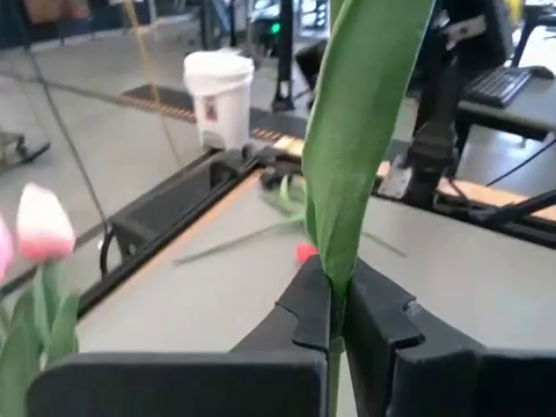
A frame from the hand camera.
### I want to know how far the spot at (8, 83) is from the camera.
3667 millimetres

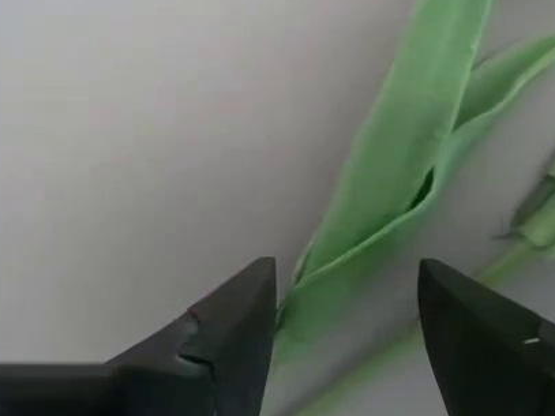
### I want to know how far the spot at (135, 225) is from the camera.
123 millimetres

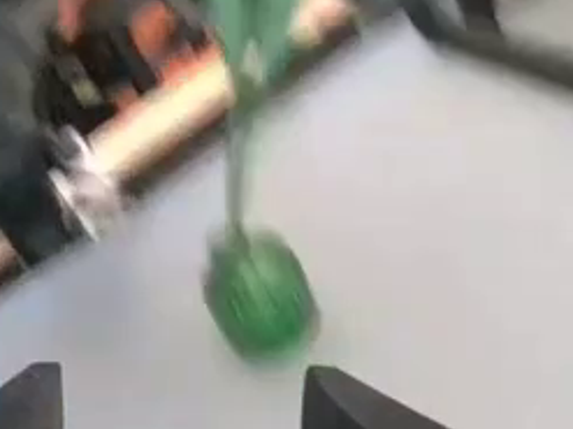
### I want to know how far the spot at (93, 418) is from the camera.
495 millimetres

